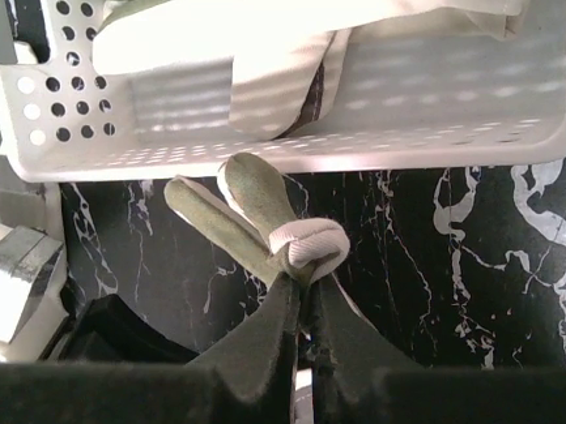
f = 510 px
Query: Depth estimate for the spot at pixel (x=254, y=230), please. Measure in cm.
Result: Around 16.6 cm
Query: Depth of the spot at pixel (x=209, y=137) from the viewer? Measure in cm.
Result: Around 31.1 cm
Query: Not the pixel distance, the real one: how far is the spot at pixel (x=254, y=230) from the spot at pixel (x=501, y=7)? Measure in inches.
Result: Around 5.0 in
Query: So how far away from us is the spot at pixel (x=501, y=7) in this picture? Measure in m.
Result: Around 0.188 m
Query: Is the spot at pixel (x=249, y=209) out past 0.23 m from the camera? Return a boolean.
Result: False
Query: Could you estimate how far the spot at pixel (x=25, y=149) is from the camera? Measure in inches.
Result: Around 11.6 in
